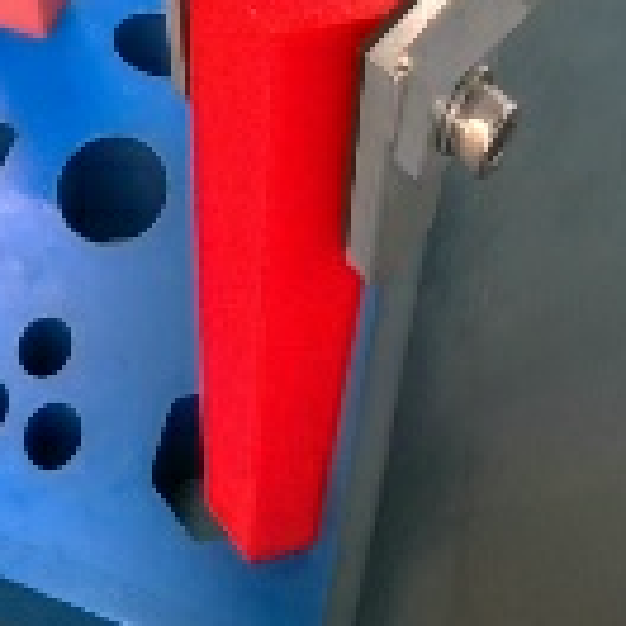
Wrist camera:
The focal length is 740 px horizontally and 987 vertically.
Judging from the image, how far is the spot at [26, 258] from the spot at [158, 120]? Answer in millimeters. About 72 mm.
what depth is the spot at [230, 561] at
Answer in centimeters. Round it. About 23 cm.
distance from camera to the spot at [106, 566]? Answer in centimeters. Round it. About 22 cm.
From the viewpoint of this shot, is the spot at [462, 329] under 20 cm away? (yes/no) No.
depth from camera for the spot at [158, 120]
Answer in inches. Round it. About 12 in.
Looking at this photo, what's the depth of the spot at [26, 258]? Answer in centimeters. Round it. About 27 cm.
